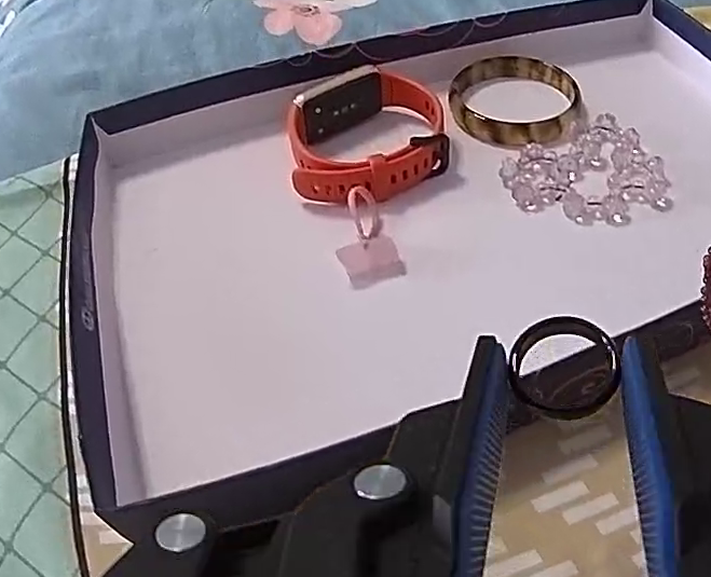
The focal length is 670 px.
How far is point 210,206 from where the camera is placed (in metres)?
0.275

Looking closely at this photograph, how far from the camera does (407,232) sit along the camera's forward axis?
0.828 feet

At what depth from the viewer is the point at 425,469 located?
0.300ft

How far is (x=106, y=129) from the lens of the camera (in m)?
0.286

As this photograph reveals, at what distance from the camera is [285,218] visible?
0.265m

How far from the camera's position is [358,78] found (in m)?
0.282

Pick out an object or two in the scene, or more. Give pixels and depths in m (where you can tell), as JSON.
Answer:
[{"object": "clear bead bracelet", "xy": [590, 169]}, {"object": "pink pendant", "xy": [371, 262], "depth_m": 0.237}, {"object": "orange smartwatch", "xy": [371, 137], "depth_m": 0.293}, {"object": "black ring", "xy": [565, 368]}, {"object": "horn-coloured bangle", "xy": [517, 100]}, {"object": "shallow white-lined box lid", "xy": [209, 311], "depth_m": 0.239}]

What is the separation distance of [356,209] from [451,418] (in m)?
0.169

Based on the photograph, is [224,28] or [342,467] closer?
[342,467]

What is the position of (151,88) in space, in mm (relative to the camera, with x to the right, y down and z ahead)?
(-158, -137, 464)

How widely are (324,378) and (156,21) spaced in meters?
0.398

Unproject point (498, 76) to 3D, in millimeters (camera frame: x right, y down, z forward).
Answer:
(70, -106, 316)

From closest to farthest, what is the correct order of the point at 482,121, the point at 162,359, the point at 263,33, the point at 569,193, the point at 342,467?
the point at 342,467 < the point at 162,359 < the point at 569,193 < the point at 482,121 < the point at 263,33

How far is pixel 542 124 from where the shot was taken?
10.67 inches

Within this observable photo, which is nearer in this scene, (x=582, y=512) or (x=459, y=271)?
(x=582, y=512)

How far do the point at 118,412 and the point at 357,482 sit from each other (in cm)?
14.8

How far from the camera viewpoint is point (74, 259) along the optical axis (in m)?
0.223

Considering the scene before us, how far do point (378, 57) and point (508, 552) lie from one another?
8.84 inches
